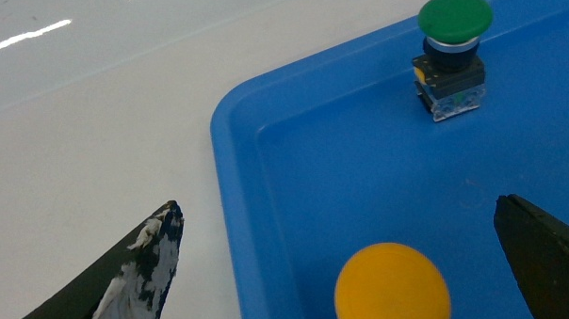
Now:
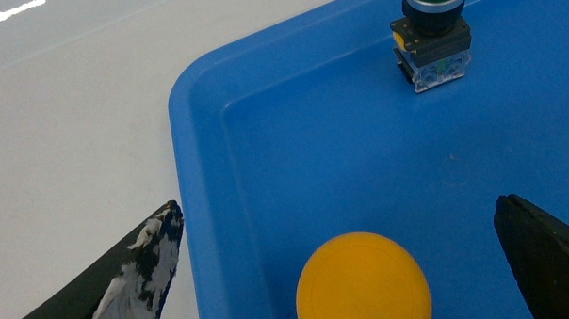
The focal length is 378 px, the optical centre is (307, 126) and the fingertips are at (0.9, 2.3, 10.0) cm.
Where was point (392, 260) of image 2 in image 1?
[416, 266]
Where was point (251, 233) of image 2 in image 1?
[284, 245]
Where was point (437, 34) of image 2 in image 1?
[455, 70]
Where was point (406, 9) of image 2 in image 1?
[426, 48]
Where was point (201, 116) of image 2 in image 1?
[239, 138]
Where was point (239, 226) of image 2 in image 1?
[274, 238]
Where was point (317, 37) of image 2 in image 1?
[343, 69]
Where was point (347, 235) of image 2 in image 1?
[377, 245]
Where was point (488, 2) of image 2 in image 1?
[502, 39]
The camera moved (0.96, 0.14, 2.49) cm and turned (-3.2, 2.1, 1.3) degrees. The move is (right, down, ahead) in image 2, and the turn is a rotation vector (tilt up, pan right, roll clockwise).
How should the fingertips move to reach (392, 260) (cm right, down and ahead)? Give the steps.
In image 1: (416, 266)
Lens distortion: small
With the camera's turn undone = (416, 266) rotated by (3.2, -2.1, -1.3) degrees = (402, 239)
Parallax in y = 239 - 260 = -21 px
Pixels from centre = 239 - 126 = 113 px
Depth = (focal length * move down - pixels from centre * move ahead) / parallax = (378 * 0.14 - 113 * 2.49) / (-21) = (52.92 - 281.37) / (-21) = -228.45 / (-21) = 10.9 cm
Right of the camera = (x - centre x) * depth / focal length = (392 - 307) * 10.9 / 378 = 2.5 cm
Down from the camera = (y - centre y) * depth / focal length = (260 - 126) * 10.9 / 378 = 3.9 cm
From the fingertips = (right, down, depth) - fingertips = (2.5, 3.9, 10.9) - (0.9, 2.3, 10.0) = (1.6, 1.6, 0.9) cm
If I closed now, would that point be between the fingertips? no
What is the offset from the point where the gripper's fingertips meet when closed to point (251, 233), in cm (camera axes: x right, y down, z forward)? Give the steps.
In image 1: (284, 245)
Lens distortion: small
With the camera's turn undone = (284, 245) rotated by (3.2, -2.1, -1.3) degrees = (273, 223)
Parallax in x = 273 - 251 = 22 px
Pixels from centre = 273 - 307 = -34 px
Depth = (focal length * move right - pixels from centre * move ahead) / parallax = (378 * 0.96 - (-34) * 2.49) / 22 = (362.88 - (-84.66)) / 22 = 447.54 / 22 = 20.3 cm
Right of the camera = (x - centre x) * depth / focal length = (251 - 307) * 20.3 / 378 = -3.0 cm
Down from the camera = (y - centre y) * depth / focal length = (233 - 126) * 20.3 / 378 = 5.7 cm
From the fingertips = (right, down, depth) - fingertips = (-3.0, 5.7, 20.3) - (0.9, 2.3, 10.0) = (-3.9, 3.4, 10.3) cm
If I closed now, would that point be between the fingertips? no
